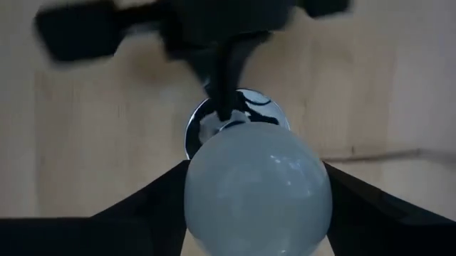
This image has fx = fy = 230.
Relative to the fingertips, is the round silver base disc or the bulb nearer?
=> bulb
